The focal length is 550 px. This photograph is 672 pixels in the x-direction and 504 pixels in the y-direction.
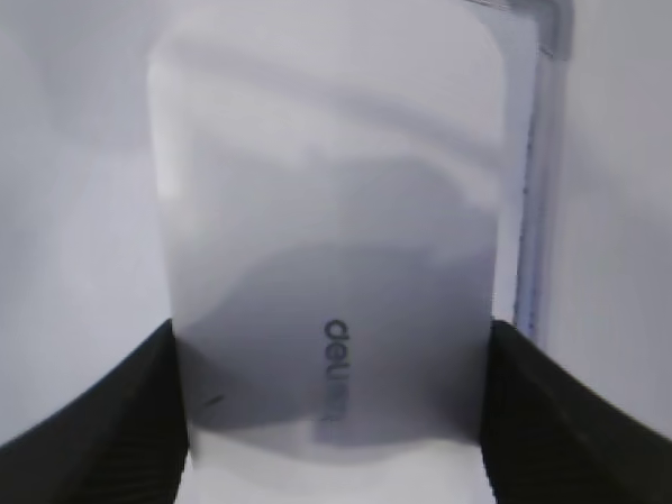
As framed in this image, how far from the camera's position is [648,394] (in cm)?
34.8

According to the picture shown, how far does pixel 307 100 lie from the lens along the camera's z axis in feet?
0.309

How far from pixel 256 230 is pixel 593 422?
2.40 inches

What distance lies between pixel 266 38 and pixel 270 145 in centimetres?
1.8

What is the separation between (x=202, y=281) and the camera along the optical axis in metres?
0.102

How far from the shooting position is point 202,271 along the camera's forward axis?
0.101 metres

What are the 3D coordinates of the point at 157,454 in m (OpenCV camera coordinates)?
(-0.030, 0.034, 0.096)

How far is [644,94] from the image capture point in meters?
0.369

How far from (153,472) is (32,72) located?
28.1cm

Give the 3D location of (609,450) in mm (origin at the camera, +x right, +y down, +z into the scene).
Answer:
(35, 25, 72)

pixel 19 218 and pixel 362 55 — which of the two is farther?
pixel 19 218

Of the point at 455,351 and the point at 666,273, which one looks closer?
the point at 455,351

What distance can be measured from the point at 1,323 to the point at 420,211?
266 millimetres

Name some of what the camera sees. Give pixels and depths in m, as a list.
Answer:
- eraser [333, 212]: 0.098 m

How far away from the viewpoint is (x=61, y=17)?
1.003 ft

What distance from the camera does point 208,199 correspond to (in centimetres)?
9.8

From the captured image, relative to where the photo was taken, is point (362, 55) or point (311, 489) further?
point (311, 489)

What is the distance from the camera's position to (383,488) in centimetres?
11.7
